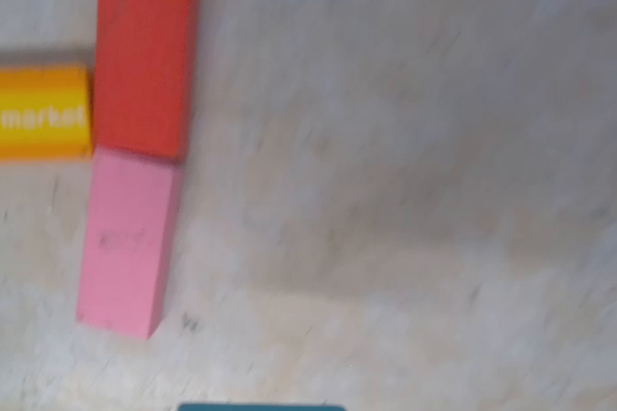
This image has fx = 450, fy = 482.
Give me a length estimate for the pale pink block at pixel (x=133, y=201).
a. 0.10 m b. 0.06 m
b
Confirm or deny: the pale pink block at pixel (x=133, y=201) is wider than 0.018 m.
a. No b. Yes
b
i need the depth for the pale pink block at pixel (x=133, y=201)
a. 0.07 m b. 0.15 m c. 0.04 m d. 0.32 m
b
